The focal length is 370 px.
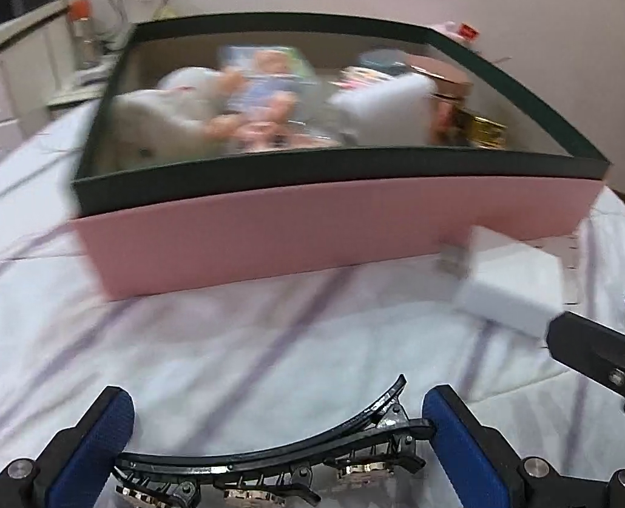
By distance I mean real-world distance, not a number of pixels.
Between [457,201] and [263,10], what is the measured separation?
1.262 metres

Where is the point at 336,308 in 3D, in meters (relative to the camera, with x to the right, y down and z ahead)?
(0.010, 0.021, 0.148)

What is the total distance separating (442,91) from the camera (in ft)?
0.683

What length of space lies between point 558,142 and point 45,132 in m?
0.369

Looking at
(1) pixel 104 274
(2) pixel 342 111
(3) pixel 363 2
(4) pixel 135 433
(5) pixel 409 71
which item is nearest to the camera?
(4) pixel 135 433

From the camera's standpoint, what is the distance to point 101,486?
0.240ft

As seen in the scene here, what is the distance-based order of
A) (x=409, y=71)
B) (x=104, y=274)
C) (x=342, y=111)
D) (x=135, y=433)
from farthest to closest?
(x=409, y=71) → (x=342, y=111) → (x=104, y=274) → (x=135, y=433)

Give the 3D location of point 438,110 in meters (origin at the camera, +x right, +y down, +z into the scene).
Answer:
(0.081, -0.092, 0.218)

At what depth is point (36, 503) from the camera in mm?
47

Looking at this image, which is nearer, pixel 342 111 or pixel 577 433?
pixel 577 433

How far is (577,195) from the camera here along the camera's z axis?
179mm

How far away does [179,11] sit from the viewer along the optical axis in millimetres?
1040

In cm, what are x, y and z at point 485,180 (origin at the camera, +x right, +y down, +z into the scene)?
(7.5, -3.2, 14.8)

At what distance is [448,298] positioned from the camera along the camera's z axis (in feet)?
0.523

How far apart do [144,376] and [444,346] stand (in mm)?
115

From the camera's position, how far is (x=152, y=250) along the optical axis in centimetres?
12.4

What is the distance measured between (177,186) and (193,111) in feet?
0.208

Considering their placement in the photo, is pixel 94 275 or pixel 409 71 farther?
pixel 409 71

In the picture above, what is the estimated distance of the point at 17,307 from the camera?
0.122m

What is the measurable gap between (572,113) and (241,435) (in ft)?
6.537

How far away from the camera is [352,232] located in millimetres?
148

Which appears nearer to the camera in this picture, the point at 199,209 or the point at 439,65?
the point at 199,209

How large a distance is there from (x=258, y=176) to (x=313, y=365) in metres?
0.068
